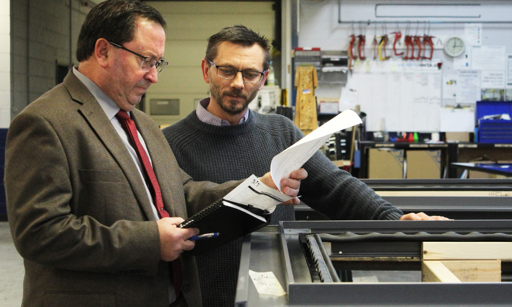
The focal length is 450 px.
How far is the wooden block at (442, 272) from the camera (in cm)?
105.9
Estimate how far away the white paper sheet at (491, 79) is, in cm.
701.2
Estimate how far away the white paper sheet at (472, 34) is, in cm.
700.8
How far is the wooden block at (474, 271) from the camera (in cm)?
111.9
